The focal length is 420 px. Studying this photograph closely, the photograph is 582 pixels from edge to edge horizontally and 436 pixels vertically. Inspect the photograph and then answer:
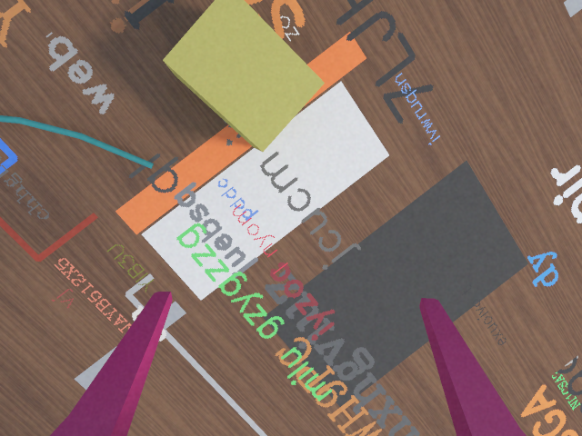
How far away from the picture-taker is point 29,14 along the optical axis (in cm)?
22.2

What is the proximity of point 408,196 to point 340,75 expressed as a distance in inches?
3.55

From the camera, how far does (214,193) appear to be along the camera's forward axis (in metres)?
0.26

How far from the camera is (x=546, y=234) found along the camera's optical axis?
11.91 inches

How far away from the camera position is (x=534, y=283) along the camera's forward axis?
30.9 centimetres

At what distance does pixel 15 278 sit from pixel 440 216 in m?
0.27

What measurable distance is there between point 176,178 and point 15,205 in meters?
0.09

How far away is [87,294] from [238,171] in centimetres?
12.0

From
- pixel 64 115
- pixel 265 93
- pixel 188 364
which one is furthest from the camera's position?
pixel 188 364

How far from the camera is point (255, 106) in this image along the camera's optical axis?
19.7cm

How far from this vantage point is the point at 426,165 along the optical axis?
0.28 metres

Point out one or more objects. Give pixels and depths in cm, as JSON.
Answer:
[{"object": "block", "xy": [243, 71], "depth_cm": 19.2}]

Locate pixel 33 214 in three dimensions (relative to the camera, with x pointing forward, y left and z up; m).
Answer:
(0.243, 0.149, 0.002)

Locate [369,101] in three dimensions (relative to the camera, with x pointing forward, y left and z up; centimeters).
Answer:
(26.2, -4.9, 7.3)

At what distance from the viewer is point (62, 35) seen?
0.23m

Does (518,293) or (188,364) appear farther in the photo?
(518,293)

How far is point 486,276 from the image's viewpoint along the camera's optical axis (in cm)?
30.1

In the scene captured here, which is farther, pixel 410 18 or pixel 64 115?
pixel 410 18
